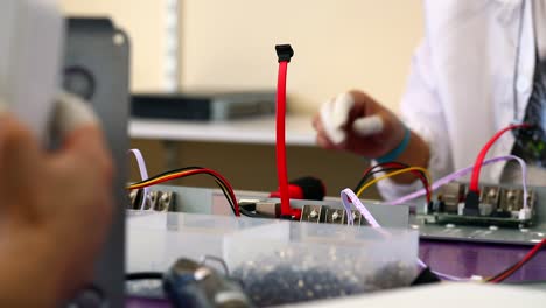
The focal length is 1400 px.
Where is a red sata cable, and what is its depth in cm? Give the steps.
Location: (280, 131)
Edge pixels: (282, 44), (285, 215)
Size in pixels = √((285 - 282)² + (215 - 44)²) = 171 px
True size ≈ 18.2 cm
Distance = focal length × true size / size in pixels = 1400 × 18.2 / 171 = 149.0 cm
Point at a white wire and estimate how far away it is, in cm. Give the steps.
Location: (466, 173)
Edge pixels: (382, 203), (526, 169)
Size in pixels = √((526 - 382)² + (203 - 169)²) = 148 px
True size ≈ 20.9 cm
Distance = focal length × true size / size in pixels = 1400 × 20.9 / 148 = 197.7 cm
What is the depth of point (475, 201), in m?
1.85
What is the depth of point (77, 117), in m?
1.03
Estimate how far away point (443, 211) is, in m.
1.87
